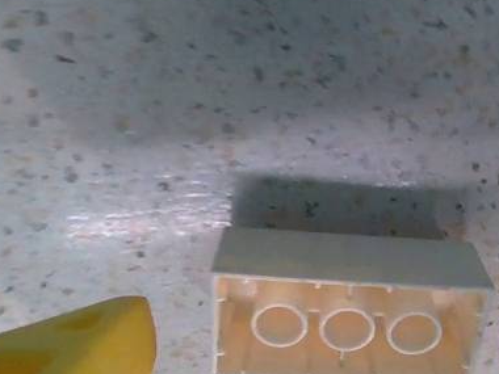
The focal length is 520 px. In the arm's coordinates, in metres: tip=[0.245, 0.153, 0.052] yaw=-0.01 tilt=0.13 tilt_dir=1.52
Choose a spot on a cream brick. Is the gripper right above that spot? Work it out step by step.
Cream brick: pixel (348, 309)
Going straight down, the gripper lands at: (327, 242)
Offset right in the image: about 0.005 m
Offset up in the image: about -0.014 m
Image right, in the arm's axes = (cos(yaw), sin(yaw)) = (cos(-0.01), sin(-0.01)) = (1.000, -0.010)
Image up, in the arm's axes = (-sin(yaw), cos(yaw)) = (0.010, 1.000)
Move = offset right * image right + offset up * image up = 0.005 * (1.000, -0.010) + (-0.014) * (0.010, 1.000) = (0.005, -0.014) m
New position = tip + move = (0.245, 0.153) + (0.005, -0.014) = (0.250, 0.139) m
Distance to move = sqrt(0.005^2 + (-0.014)^2) = 0.015 m
Lined up (within 0.02 m)? 0.015 < 0.02, so yes
